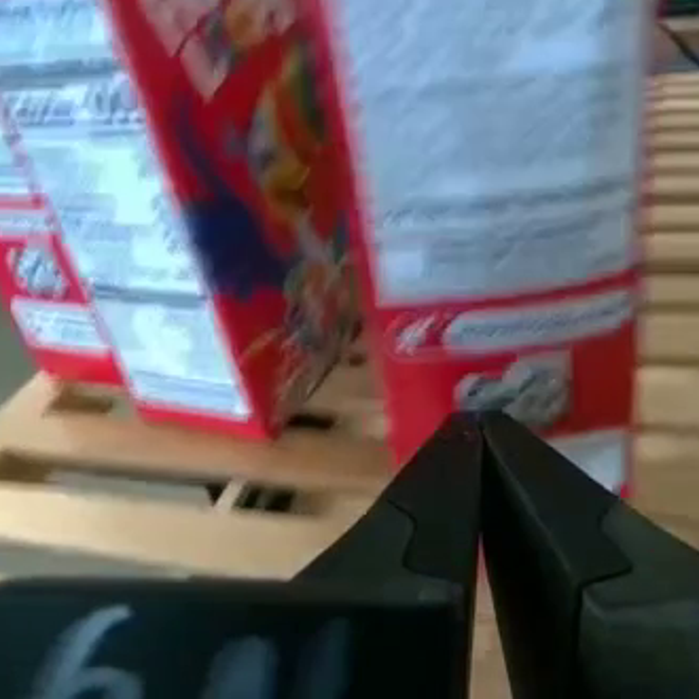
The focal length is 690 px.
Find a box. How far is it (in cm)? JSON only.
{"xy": [486, 26], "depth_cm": 8.6}
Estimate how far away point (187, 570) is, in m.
0.14
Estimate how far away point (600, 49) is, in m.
0.09
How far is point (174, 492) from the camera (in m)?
0.16
